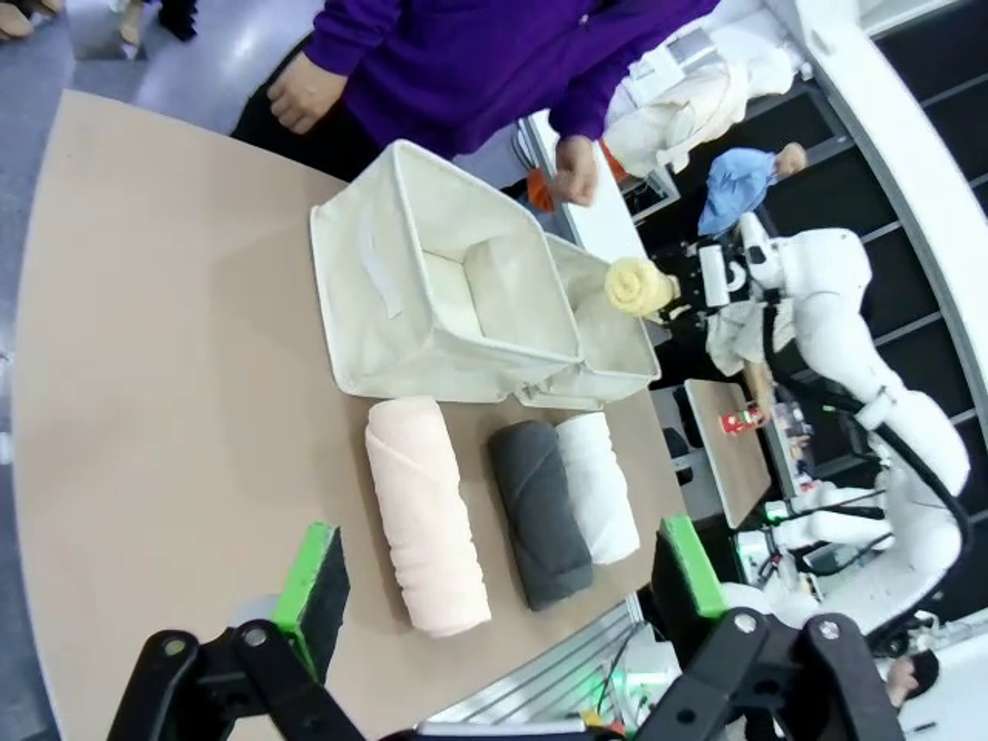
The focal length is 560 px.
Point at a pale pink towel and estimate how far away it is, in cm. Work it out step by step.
Pixel: (409, 448)
Endpoints: (398, 400), (452, 633)
Span in the image = √((452 − 398)² + (633 − 400)²) = 239 px
Physical span ≈ 21.5 cm
Distance from the camera = focal length × physical span ÷ span in the image = 560 × 21.5 ÷ 239 = 50.4 cm
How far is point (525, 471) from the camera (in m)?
0.627
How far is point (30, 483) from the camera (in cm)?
26.7
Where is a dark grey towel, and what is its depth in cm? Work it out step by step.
Pixel: (547, 541)
Endpoints: (516, 425), (563, 598)
Span in the image = √((563 − 516)² + (598 − 425)²) = 179 px
Physical span ≈ 20.7 cm
Distance from the camera = focal length × physical span ÷ span in the image = 560 × 20.7 ÷ 179 = 64.8 cm
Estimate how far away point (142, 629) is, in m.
0.293
